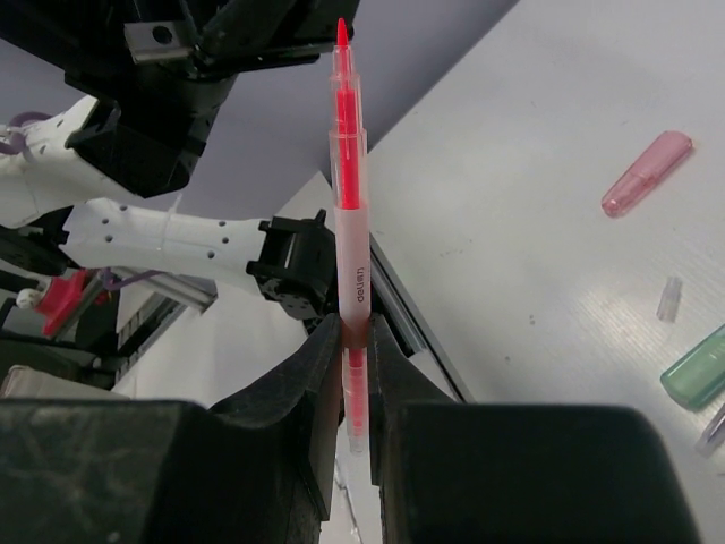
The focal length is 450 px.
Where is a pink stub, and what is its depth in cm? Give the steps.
Pixel: (671, 147)
Endpoints: (634, 162), (657, 185)
Apparent size = sqrt((657 - 634)**2 + (185 - 162)**2) = 33 px
Physical size ~ 2.8 cm
Depth = focal length * physical size / apparent size = 450 * 2.8 / 33 = 38.2 cm
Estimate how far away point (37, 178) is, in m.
0.327
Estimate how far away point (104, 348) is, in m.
1.620
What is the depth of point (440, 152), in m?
0.570
